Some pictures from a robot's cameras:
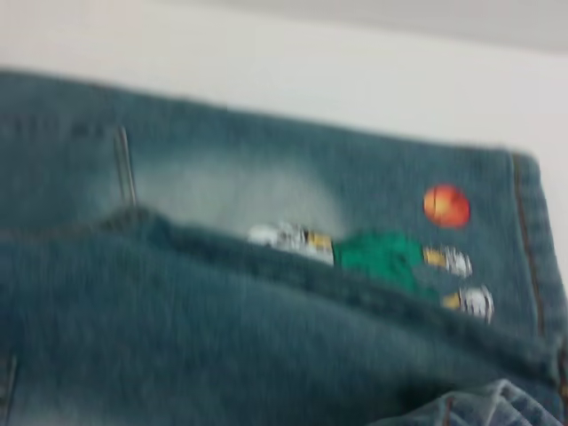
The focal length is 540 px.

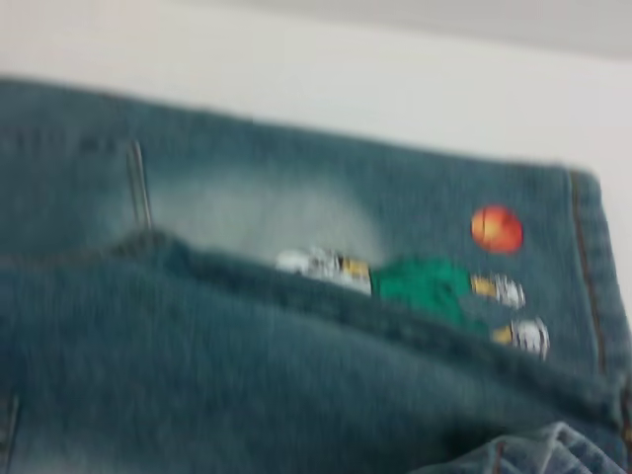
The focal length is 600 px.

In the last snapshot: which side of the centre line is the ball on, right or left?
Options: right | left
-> right
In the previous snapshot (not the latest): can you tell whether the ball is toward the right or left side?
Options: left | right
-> right
